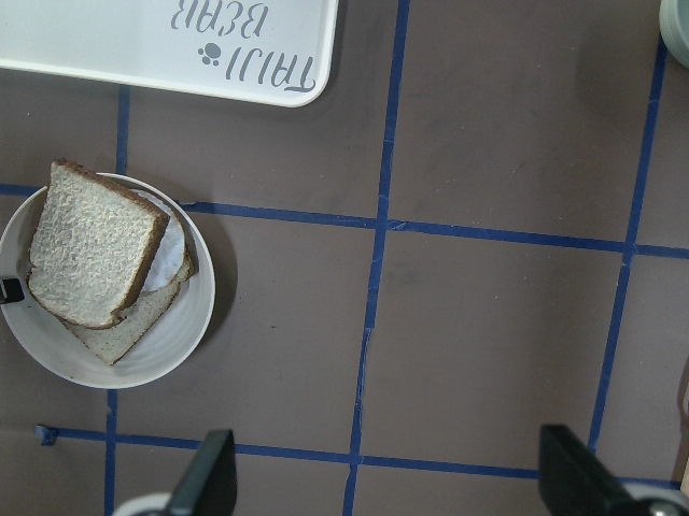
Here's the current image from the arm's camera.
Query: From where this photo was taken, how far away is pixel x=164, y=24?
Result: 44.9 cm or so.
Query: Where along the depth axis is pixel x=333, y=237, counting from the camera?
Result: Roughly 47.9 cm.
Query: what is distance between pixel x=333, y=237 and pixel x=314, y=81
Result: It's about 14.4 cm.
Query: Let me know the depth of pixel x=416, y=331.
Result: It's roughly 49.3 cm from the lens.
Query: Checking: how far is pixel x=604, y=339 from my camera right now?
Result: Looks like 49.4 cm.
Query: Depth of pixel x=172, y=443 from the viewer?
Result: Depth: 50.8 cm.
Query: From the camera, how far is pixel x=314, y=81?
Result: Maybe 45.6 cm.
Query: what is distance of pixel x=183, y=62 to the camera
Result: Around 45.4 cm.
